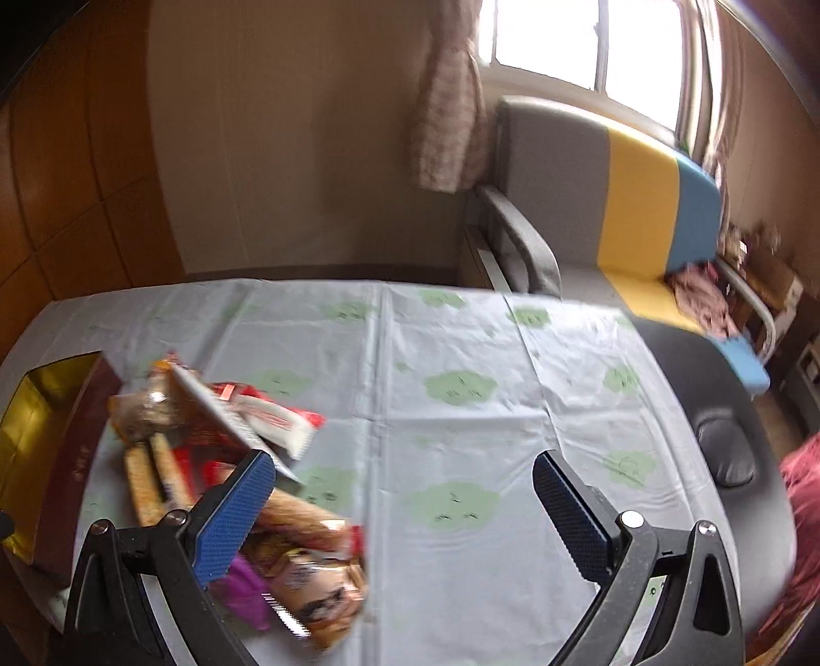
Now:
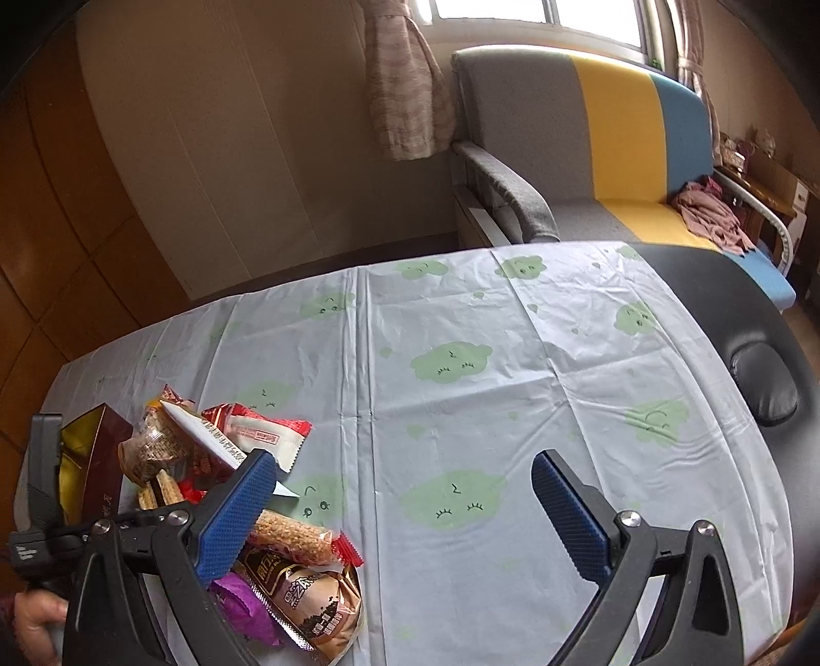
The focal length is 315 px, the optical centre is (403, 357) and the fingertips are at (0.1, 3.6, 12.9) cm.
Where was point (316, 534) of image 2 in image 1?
[330, 520]
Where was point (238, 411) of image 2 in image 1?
[250, 392]
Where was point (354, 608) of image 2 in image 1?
[362, 594]
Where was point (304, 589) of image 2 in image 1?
[309, 572]
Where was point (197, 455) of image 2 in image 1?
[198, 426]
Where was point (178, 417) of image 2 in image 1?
[188, 383]
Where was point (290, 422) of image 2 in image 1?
[305, 413]
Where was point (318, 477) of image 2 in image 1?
[326, 469]
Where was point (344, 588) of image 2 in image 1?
[352, 575]
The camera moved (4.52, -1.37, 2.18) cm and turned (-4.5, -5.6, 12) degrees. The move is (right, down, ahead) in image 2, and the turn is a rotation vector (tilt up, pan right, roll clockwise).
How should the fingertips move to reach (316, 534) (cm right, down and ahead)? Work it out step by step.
Match in image 1: (330, 520)
Lens distortion: too large to triangulate
Depth ≈ 15.9 cm
Right of the camera ≈ -5.0 cm
Down from the camera ≈ 10.4 cm
Offset = (right, down, depth) − fingertips = (-5.0, 10.4, 15.9) − (0.1, 3.6, 12.9) = (-5.1, 6.8, 3.0) cm
Between the fingers? no
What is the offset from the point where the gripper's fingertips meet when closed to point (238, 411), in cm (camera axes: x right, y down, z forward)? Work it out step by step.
Match in image 1: (250, 392)
Lens distortion: too large to triangulate
Depth ≈ 26.4 cm
Right of the camera ≈ -15.4 cm
Down from the camera ≈ 5.1 cm
Offset = (right, down, depth) − fingertips = (-15.4, 5.1, 26.4) − (0.1, 3.6, 12.9) = (-15.5, 1.5, 13.5) cm
Between the fingers? no
